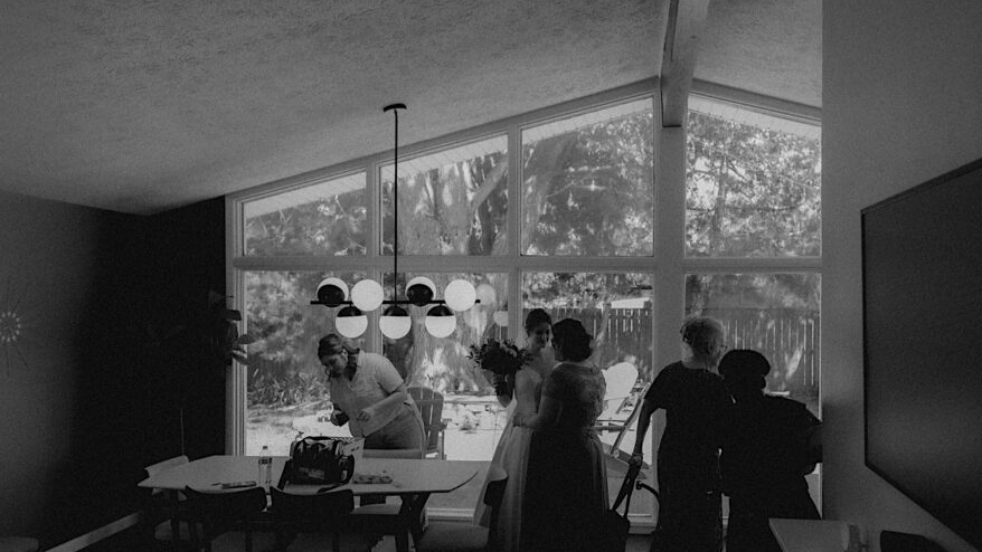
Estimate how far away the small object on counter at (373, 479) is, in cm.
421.1
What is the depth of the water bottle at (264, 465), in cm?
432.8
